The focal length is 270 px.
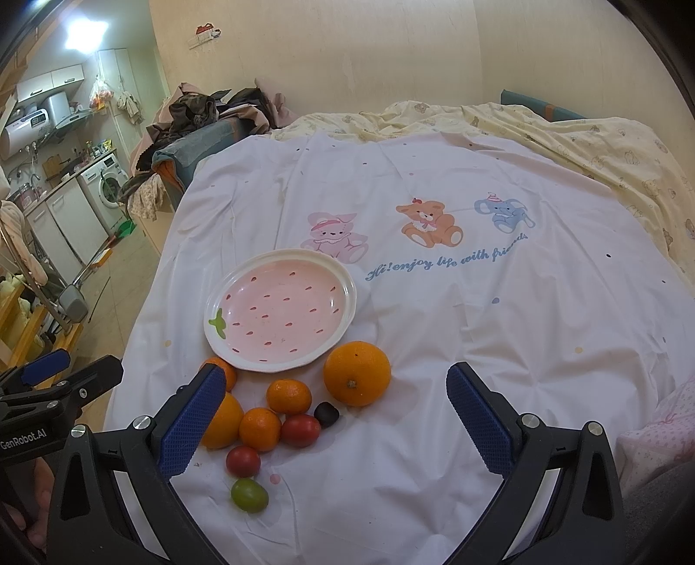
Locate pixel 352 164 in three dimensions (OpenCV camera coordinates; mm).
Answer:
(41, -321, 640)

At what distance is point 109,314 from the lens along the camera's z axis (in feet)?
3.84

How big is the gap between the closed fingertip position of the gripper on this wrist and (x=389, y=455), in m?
0.12

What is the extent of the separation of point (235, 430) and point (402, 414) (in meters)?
0.16

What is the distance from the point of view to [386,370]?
0.777 feet

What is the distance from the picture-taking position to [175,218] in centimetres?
49.8

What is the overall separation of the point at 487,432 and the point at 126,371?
1.304 ft

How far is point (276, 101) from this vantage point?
1.16 metres

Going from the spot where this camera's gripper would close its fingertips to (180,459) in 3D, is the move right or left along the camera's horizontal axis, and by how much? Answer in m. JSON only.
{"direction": "left", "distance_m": 0.052}

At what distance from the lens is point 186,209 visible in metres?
0.51

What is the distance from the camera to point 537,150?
23.95 inches

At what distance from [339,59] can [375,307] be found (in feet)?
5.42

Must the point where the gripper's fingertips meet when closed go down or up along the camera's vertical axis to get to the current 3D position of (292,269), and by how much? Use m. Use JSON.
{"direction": "up", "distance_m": 0.066}

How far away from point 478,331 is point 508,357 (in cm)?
4.8

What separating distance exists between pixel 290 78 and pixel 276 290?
1.55 m

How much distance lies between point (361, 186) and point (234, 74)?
57.09 inches

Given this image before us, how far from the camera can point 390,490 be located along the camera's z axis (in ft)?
0.52

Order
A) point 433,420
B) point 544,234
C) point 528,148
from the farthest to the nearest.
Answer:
point 528,148 > point 544,234 > point 433,420

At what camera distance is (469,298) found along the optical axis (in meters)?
0.31

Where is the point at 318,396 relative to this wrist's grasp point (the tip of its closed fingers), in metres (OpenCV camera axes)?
(-0.020, 0.073, 0.129)

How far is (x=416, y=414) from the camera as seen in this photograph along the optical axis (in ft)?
0.71

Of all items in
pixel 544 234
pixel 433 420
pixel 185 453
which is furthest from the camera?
pixel 544 234

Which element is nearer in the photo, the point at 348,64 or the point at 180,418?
the point at 180,418

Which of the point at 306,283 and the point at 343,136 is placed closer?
the point at 306,283

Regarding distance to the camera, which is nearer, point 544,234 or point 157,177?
point 544,234

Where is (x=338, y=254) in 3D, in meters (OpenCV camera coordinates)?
(0.002, -0.054, 0.412)

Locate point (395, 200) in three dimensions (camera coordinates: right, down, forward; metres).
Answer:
(0.113, -0.173, 0.492)
